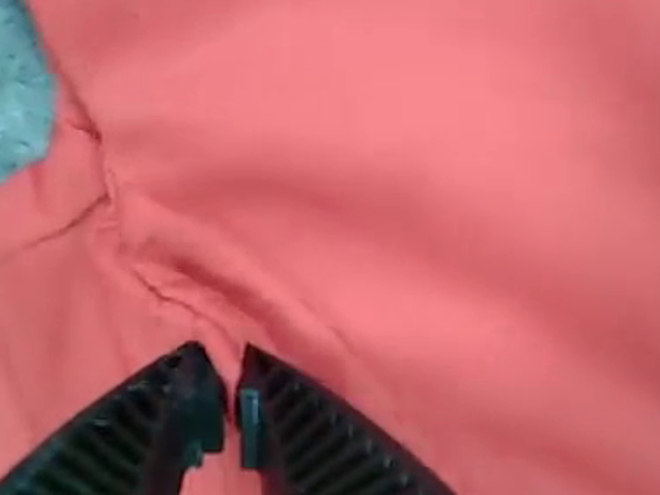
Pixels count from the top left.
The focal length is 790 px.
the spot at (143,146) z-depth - 12.5cm
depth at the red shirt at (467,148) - 12.9cm
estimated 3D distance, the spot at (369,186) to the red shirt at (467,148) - 1.7cm
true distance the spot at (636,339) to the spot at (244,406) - 7.2cm
